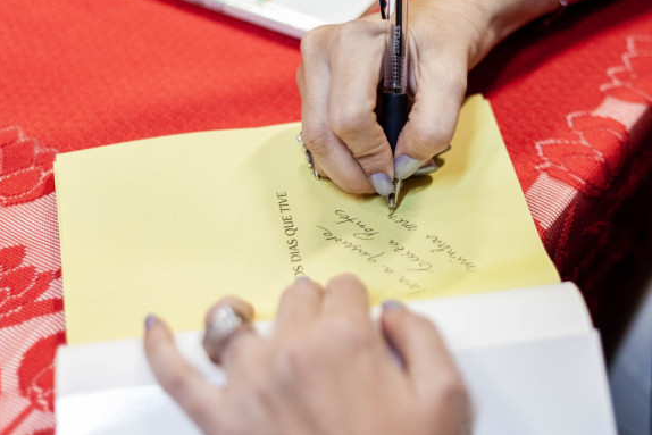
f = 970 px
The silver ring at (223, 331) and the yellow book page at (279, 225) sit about 80mm from each other.
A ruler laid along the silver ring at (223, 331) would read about 21mm.
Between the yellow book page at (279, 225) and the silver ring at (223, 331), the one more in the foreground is the silver ring.
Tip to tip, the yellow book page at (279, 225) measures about 217mm.
